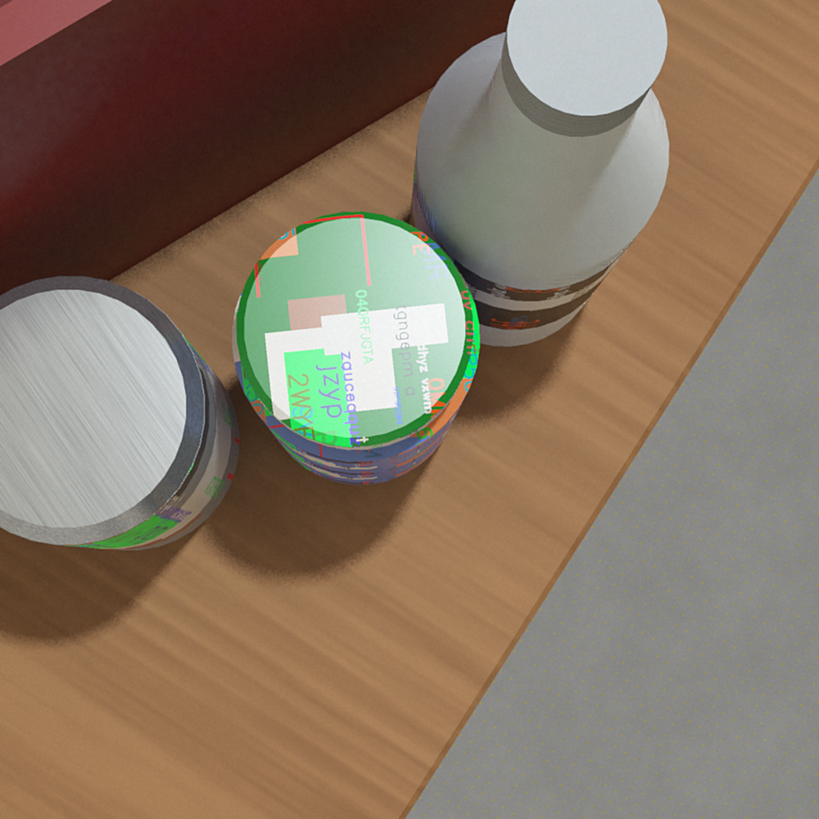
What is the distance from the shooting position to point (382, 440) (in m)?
0.426

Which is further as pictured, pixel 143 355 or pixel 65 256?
pixel 65 256

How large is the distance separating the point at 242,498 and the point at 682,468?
860mm

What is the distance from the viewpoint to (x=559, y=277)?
44.0 cm

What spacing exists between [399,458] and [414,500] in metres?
0.105

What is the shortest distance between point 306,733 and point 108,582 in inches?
2.99

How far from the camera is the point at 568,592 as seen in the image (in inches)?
54.23

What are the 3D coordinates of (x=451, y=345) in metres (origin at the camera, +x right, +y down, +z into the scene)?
(0.010, -0.015, 0.427)

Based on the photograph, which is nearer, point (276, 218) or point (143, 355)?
point (143, 355)

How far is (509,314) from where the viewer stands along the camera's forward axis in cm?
50.1

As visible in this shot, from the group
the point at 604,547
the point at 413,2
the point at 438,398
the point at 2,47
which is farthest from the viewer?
the point at 604,547

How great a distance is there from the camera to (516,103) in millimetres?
359

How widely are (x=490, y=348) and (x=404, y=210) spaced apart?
0.051 m

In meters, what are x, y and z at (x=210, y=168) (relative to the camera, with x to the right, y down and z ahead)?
(-0.056, -0.067, 0.515)

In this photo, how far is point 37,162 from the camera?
1.383 ft

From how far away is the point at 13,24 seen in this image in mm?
354

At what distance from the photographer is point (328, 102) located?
1.714ft
